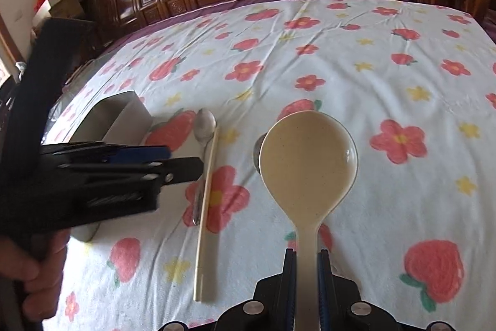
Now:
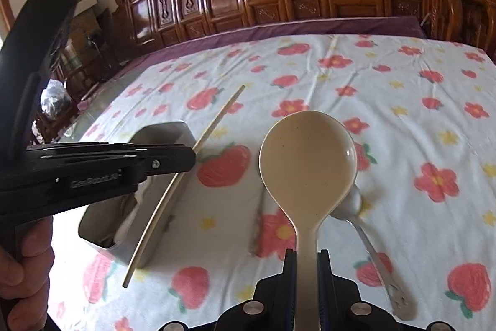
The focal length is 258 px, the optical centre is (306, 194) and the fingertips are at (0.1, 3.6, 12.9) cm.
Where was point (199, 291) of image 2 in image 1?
[131, 263]
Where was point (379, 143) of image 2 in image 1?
[334, 99]
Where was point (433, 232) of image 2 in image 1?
[390, 199]
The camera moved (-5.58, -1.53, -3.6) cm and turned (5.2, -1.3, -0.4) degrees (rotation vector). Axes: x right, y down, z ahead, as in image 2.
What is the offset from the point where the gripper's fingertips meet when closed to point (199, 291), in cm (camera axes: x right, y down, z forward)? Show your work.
Match in image 1: (131, 263)
Lens distortion: too large to triangulate
Depth by eye ≈ 23.5 cm
Right of the camera ≈ -10.9 cm
Down from the camera ≈ 9.9 cm
Offset = (right, down, depth) − fingertips = (-10.9, 9.9, 23.5) − (0.1, 3.6, 12.9) = (-11.0, 6.3, 10.6) cm
Between the fingers? no
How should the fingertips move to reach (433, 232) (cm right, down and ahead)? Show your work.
Match in image 1: (390, 199)
Lens distortion: too large to triangulate
Depth by eye ≈ 23.5 cm
Right of the camera ≈ 12.8 cm
Down from the camera ≈ 3.8 cm
Offset = (right, down, depth) − fingertips = (12.8, 3.8, 23.5) − (0.1, 3.6, 12.9) = (12.7, 0.2, 10.6) cm
Between the fingers? no
